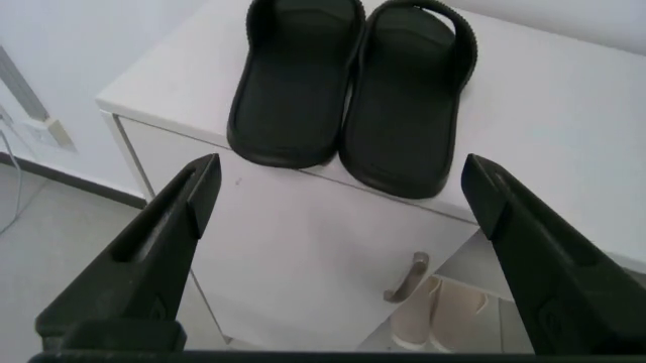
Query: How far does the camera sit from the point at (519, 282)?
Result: 9.2 centimetres
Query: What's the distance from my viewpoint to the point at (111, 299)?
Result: 6.4 centimetres
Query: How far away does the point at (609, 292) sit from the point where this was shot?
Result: 6.9 centimetres
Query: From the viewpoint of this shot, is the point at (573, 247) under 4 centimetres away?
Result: no
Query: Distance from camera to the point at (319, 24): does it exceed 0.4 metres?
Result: no
